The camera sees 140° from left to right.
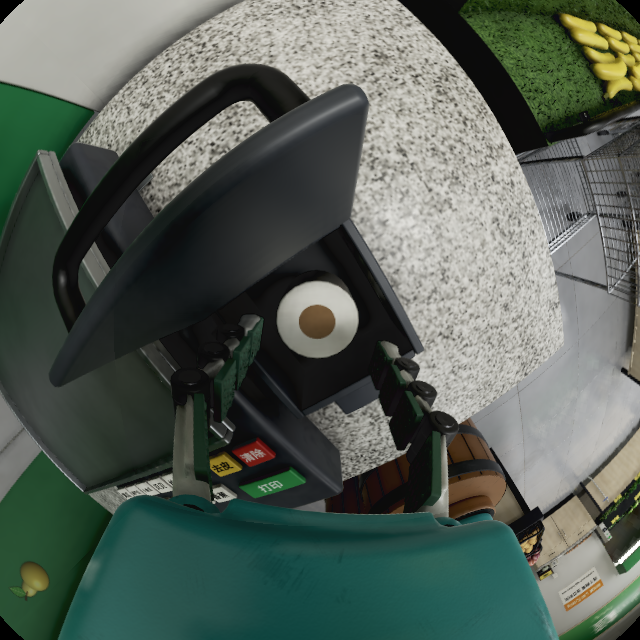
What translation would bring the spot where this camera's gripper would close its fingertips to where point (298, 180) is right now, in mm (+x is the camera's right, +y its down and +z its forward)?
(-4, -52, -96)

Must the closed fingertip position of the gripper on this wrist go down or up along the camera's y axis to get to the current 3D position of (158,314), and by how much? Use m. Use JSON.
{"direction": "up", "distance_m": 0.023}

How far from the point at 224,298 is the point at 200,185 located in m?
0.11

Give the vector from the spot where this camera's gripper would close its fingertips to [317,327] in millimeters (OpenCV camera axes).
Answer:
(-1, -15, 53)

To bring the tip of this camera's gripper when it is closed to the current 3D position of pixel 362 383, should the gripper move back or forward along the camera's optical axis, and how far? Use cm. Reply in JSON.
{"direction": "forward", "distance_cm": 5.1}

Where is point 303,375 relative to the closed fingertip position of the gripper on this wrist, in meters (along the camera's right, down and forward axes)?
(-0.016, 0.035, 0.114)

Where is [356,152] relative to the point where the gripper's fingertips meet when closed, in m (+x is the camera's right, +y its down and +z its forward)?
(0.010, -0.061, -0.095)

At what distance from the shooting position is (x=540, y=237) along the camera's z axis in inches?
8.96

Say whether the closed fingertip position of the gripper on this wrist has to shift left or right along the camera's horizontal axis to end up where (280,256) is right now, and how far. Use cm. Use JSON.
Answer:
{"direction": "left", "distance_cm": 1.9}

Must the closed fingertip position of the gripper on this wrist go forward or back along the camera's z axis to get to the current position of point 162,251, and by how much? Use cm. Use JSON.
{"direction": "back", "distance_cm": 10.5}

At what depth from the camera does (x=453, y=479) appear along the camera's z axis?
0.41 metres

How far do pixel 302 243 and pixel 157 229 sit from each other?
100mm

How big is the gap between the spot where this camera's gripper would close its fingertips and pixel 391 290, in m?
0.07

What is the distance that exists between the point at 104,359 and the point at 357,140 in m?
0.11

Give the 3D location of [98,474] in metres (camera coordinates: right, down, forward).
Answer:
(-0.286, 0.199, 0.210)

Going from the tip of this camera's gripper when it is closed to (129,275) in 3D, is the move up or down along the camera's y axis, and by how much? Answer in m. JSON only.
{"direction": "up", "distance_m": 0.030}

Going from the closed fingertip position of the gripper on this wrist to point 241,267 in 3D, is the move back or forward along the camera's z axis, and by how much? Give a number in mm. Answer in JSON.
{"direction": "back", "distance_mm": 48}

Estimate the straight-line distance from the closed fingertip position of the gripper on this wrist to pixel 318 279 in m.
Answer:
0.07

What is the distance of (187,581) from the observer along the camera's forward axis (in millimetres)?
20

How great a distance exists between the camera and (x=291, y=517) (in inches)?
1.55
